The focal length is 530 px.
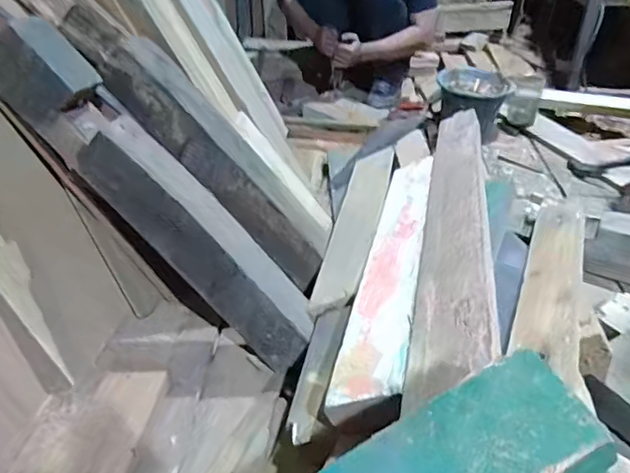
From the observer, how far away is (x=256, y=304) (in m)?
0.893

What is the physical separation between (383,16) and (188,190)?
1.086m

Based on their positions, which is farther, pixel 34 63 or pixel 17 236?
pixel 17 236

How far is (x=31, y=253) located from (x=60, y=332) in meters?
0.186

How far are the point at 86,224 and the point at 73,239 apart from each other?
63mm

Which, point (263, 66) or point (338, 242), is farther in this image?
point (263, 66)

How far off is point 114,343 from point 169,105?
0.457 metres

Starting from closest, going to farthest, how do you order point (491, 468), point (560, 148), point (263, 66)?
point (491, 468), point (560, 148), point (263, 66)

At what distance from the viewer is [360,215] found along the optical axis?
44.84 inches

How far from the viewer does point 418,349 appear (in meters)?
0.652

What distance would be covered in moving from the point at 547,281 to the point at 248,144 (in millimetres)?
623

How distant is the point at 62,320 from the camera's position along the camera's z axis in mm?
1038

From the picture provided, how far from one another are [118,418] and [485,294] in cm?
58.8

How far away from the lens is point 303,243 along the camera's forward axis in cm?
102.1

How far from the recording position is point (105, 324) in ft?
3.351

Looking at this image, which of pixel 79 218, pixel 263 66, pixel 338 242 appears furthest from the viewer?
pixel 263 66

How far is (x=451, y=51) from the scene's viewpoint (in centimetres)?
210.3

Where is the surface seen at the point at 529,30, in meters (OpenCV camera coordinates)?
(0.871, -0.836, 2.137)

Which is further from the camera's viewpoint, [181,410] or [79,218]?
[79,218]

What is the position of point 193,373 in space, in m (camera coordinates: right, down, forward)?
(-0.220, 0.248, 0.950)

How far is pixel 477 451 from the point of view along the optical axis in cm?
41.5

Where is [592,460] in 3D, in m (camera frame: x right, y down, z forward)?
(0.207, 0.167, 0.393)

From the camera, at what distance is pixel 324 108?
1682 millimetres
